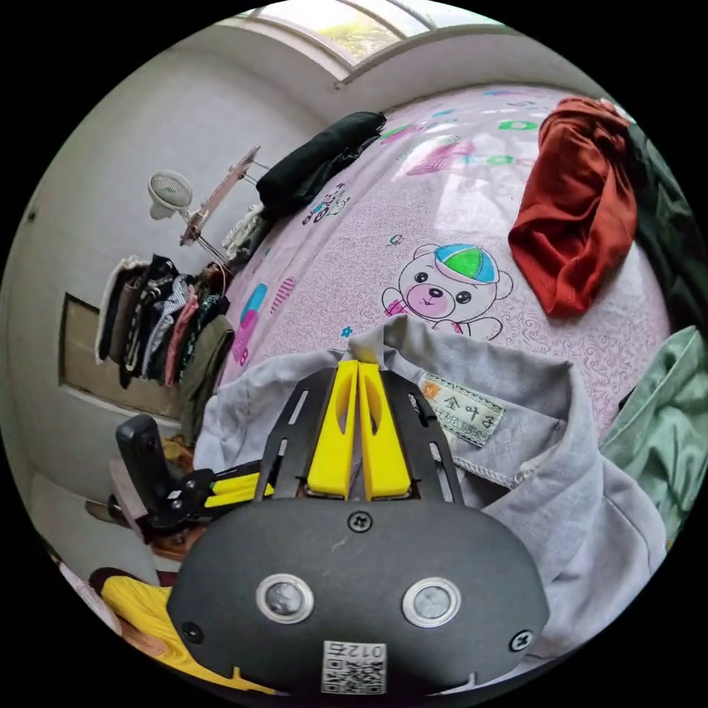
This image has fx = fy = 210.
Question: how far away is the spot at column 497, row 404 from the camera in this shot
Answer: about 99 millimeters

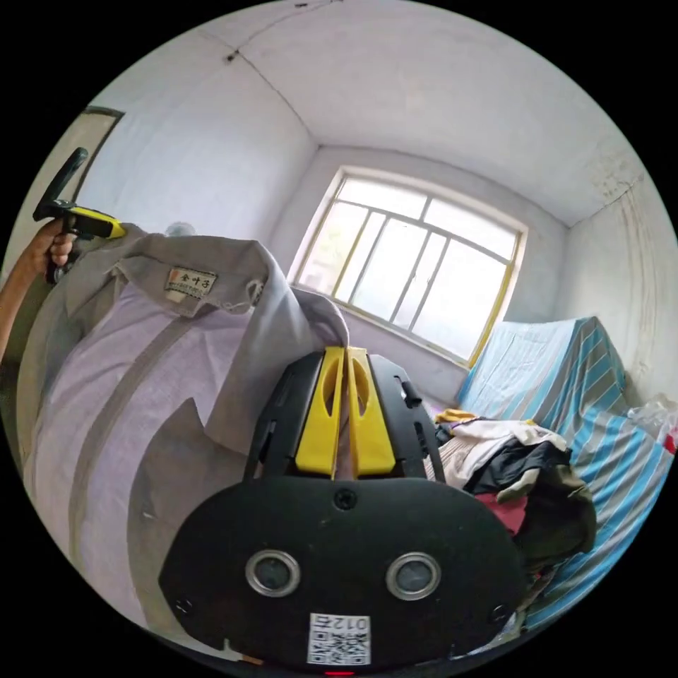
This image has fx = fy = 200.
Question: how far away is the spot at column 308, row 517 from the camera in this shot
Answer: about 39 millimeters

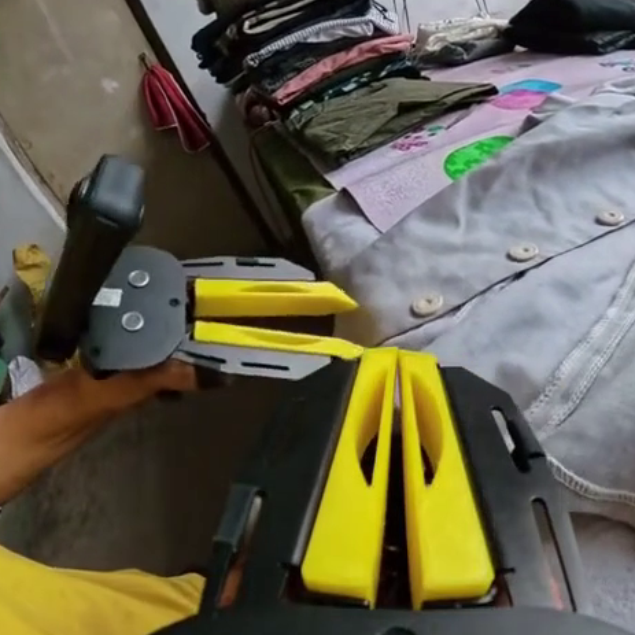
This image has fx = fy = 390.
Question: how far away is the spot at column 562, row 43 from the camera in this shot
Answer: about 762 millimeters

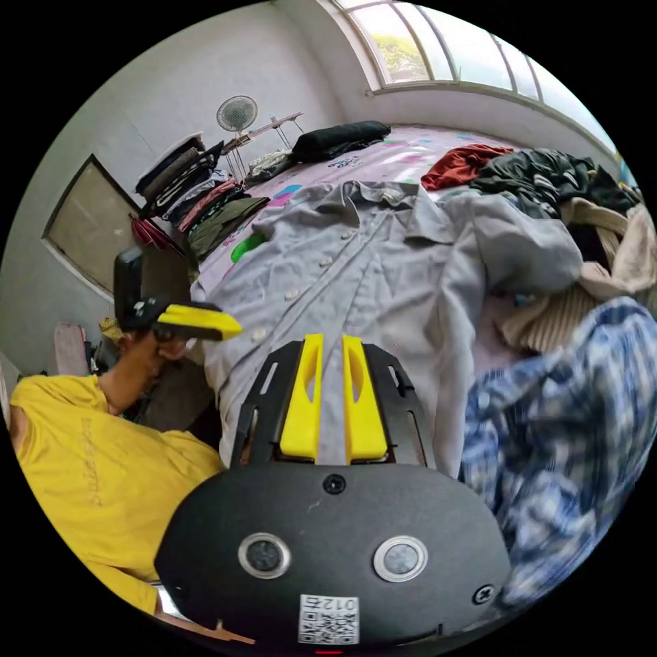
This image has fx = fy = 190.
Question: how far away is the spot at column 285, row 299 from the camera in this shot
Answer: about 319 millimeters

